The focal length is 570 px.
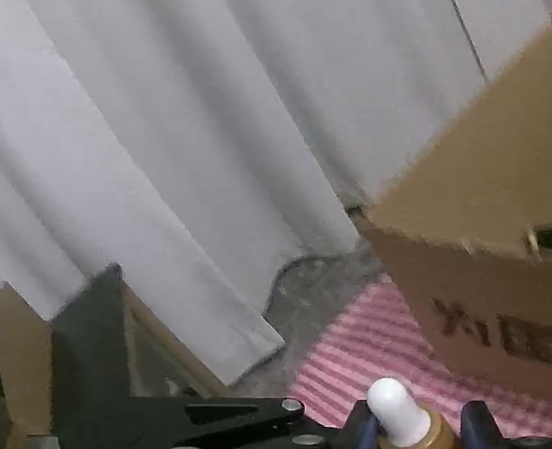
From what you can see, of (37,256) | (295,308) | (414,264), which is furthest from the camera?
(295,308)

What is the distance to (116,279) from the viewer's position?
0.893 m

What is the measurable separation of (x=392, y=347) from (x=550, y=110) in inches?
7.15

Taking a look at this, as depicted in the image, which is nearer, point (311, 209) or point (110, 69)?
point (110, 69)

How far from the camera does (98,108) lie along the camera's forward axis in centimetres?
108.7

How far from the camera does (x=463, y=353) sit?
0.897 feet

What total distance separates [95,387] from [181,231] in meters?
0.458

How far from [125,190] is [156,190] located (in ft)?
0.451

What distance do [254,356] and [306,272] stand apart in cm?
28.1

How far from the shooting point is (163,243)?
1080mm

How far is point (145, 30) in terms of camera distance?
3.660ft

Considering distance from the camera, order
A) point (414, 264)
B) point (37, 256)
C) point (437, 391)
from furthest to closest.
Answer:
point (37, 256) > point (437, 391) > point (414, 264)

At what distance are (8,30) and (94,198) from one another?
0.354m

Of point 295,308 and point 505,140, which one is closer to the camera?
point 505,140

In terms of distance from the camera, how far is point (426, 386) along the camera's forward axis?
0.304m

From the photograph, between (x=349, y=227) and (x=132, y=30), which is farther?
(x=349, y=227)

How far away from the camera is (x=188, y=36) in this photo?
113.3cm

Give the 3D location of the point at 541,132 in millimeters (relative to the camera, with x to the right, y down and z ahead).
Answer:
(160, -60, 321)

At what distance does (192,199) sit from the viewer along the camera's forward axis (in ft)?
4.015

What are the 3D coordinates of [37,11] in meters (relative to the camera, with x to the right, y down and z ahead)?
(-0.483, -0.411, 0.990)

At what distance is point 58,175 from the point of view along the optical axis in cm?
100.0

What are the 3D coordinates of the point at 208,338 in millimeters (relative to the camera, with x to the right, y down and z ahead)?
(-139, 223, 1126)

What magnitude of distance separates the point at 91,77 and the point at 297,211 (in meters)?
0.563
